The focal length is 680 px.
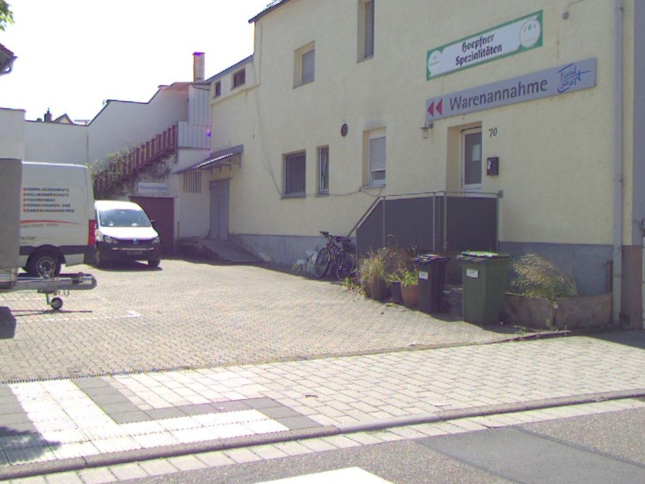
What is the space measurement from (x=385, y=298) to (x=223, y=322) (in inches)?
150

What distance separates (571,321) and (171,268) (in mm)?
10278

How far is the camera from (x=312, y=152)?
1878 cm

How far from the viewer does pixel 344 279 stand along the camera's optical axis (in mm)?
14875

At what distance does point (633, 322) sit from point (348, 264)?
21.8 ft

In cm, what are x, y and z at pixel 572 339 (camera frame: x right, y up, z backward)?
(324, -122, -970)

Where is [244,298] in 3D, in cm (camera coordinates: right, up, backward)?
(-148, -101, -1278)

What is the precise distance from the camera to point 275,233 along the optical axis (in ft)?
67.5

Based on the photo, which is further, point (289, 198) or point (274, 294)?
point (289, 198)

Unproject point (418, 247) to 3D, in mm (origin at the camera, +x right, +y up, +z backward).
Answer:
(1705, -93, -13017)

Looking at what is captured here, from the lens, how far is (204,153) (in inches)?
999

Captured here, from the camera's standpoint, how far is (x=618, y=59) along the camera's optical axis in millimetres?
10985

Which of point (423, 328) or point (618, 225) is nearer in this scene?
point (423, 328)

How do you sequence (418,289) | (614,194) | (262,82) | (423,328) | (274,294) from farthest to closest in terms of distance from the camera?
(262,82), (274,294), (418,289), (614,194), (423,328)

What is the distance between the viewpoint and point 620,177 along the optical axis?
1101 cm

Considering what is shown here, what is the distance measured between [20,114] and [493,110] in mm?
14844

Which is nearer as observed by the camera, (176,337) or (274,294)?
(176,337)

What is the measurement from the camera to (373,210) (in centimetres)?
1391

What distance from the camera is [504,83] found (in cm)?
1282

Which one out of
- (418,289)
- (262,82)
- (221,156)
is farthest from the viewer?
(221,156)

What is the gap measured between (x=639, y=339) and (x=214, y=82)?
60.5 ft

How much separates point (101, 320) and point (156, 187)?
15.4 meters

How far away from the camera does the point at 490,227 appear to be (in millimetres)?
13046
